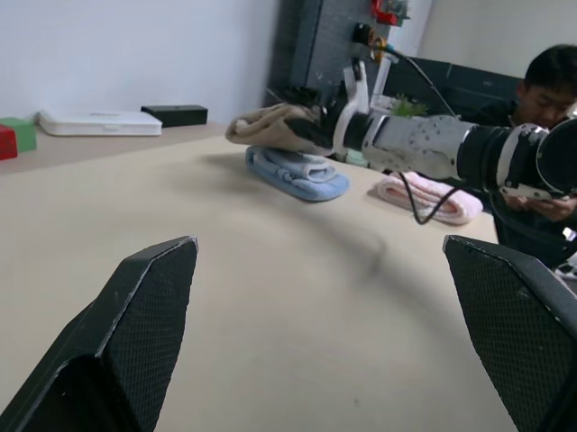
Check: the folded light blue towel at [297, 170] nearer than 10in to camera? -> No
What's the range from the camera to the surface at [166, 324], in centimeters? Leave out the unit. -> 8.0
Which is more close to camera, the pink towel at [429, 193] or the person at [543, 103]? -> pink towel
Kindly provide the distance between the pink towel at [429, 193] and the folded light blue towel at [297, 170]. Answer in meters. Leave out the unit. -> 0.239
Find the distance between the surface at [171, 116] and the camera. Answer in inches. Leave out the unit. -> 30.9
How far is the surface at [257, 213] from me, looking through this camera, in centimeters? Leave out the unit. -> 46.4
